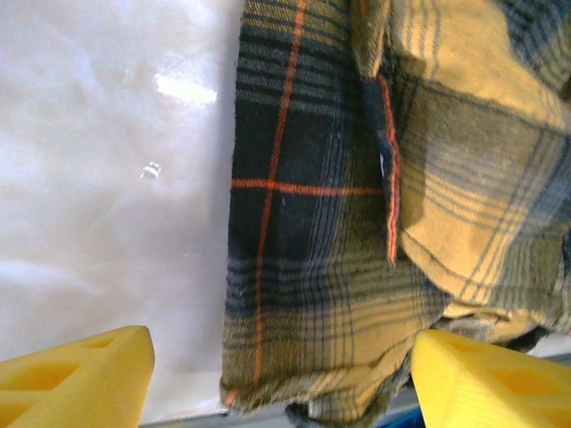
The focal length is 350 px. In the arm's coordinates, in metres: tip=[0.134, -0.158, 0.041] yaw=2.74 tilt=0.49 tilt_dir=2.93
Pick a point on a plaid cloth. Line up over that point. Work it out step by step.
Plaid cloth: pixel (343, 79)
Where the gripper would land: (260, 315)
Offset right in the picture ~ 0.030 m
Offset up in the picture ~ 0.066 m
Picture right, in the arm's axes = (cos(yaw), sin(yaw)) = (cos(2.74), sin(2.74)) = (-0.920, 0.391)
Picture up, in the arm's axes = (-sin(yaw), cos(yaw)) = (-0.391, -0.920)
Move = offset right * picture right + offset up * picture up = 0.030 * (-0.920, 0.391) + 0.066 * (-0.391, -0.920) = (-0.053, -0.049) m
New position = tip + move = (0.134, -0.158) + (-0.053, -0.049) = (0.081, -0.207) m
Distance to move = sqrt((-0.053)**2 + (-0.049)**2) = 0.072 m
Already lined up (within 0.02 m)? 0.072 >= 0.02, so no
